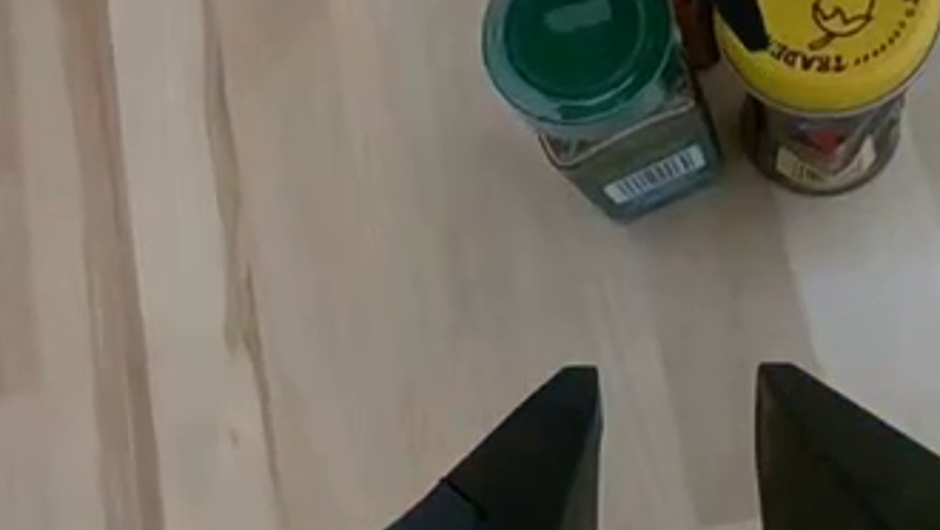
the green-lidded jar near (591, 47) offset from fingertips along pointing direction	112mm.
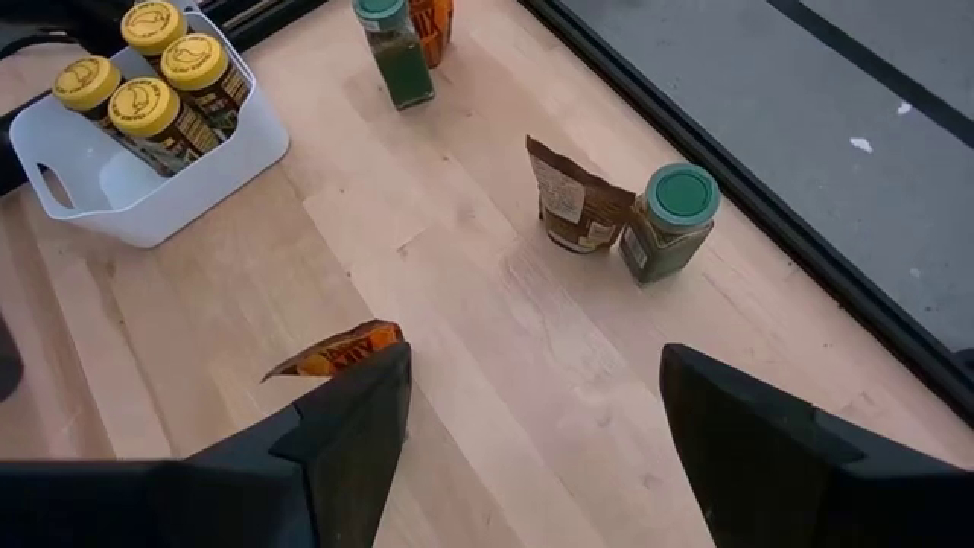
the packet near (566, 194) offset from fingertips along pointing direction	251mm.
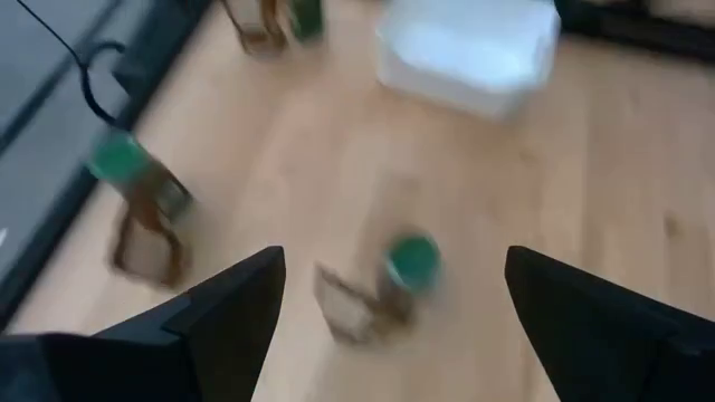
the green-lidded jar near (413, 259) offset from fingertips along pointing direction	148mm.
